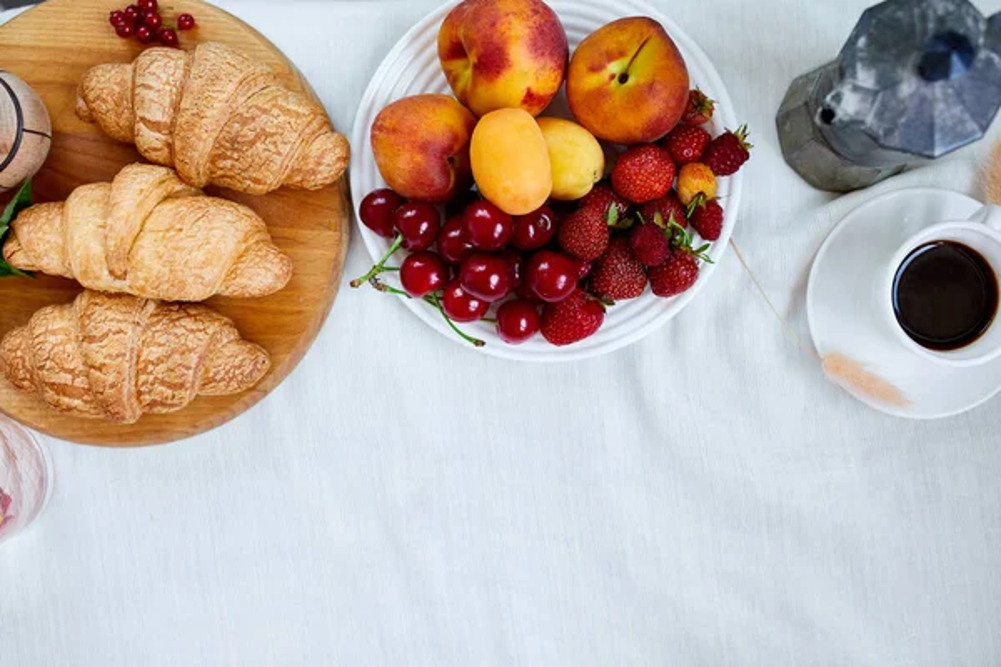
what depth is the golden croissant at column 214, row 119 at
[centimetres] 59.4 cm
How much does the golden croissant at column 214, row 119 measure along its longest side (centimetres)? 14.5 cm
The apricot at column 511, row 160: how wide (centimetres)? 3.8 cm
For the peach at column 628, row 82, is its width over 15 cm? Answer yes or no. no
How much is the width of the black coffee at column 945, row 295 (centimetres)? 5.8 cm
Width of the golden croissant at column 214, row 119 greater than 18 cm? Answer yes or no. no
